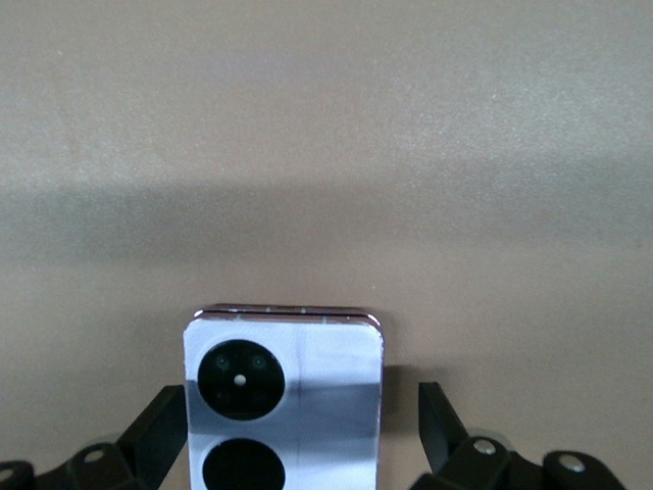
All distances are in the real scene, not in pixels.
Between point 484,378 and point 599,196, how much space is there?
8.2 cm

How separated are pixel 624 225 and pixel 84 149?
0.207 meters

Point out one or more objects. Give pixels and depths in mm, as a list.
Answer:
- phone [284,393]: 144 mm
- brown table [328,153]: 147 mm

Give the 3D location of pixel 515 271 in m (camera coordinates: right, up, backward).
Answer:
(0.072, -0.009, -0.151)

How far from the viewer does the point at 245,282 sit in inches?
6.12

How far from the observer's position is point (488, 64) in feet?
0.459

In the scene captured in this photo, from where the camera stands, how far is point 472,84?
14.1cm

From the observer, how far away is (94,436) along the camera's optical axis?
16.9cm

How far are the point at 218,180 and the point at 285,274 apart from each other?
44 mm

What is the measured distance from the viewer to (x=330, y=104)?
0.472 ft

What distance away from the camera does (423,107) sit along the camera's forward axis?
0.143m

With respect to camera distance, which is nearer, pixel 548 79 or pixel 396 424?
pixel 548 79

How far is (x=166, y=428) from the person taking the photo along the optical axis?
0.430 feet

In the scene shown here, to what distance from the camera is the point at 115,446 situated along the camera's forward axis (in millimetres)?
108

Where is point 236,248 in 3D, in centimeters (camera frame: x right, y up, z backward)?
(-3.6, -0.1, -15.3)

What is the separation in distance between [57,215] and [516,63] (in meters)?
0.182

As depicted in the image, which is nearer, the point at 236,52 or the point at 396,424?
the point at 236,52
